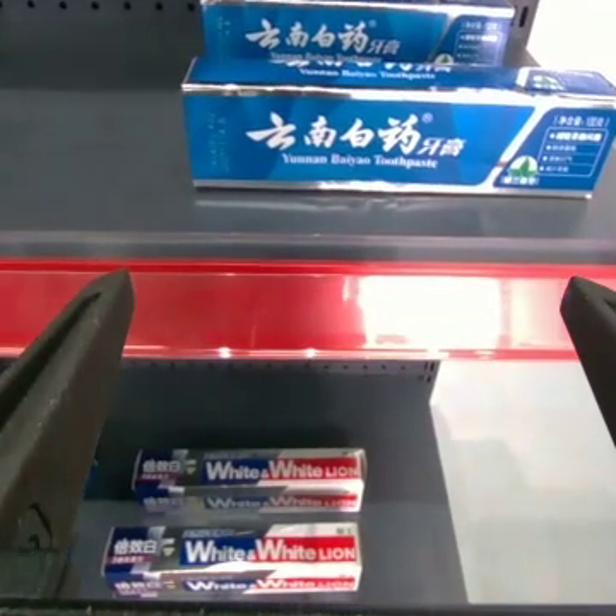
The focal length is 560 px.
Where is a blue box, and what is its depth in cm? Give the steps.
Position in the image: (392, 127)
Edge pixels: (188, 122), (615, 133)
Span in the image = √((615 − 188)² + (133 − 122)²) = 427 px
Real span ≈ 18.1 cm
Depth = focal length × real span ÷ span in the image = 560 × 18.1 ÷ 427 = 23.7 cm
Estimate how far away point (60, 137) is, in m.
0.28
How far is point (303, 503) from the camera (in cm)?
55.9
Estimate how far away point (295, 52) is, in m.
0.33
